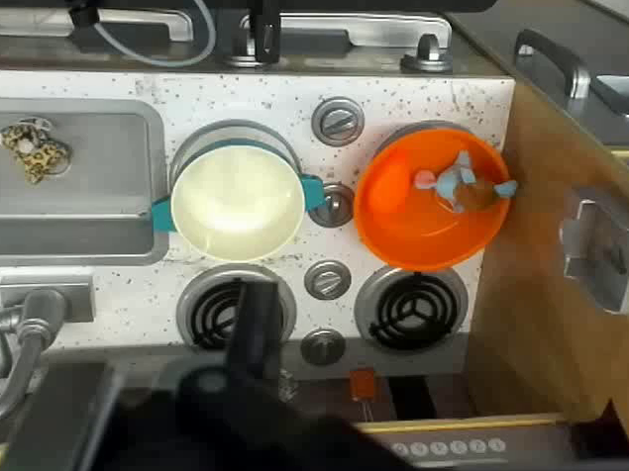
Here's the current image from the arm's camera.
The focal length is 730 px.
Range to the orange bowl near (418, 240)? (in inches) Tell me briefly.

Measured from the camera, the orange bowl near (418, 240) is 29.0 inches away.

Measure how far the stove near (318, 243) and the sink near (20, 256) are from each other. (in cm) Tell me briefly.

The Euclidean distance from the stove near (318, 243) to the sink near (20, 256) measures 31.8 centimetres.

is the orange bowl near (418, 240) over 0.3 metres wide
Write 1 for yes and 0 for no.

0

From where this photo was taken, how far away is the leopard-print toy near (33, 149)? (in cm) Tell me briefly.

The leopard-print toy near (33, 149) is at a depth of 78.5 centimetres.

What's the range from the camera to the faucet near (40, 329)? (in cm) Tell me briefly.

The z-distance from the camera to the faucet near (40, 329) is 75.1 centimetres.

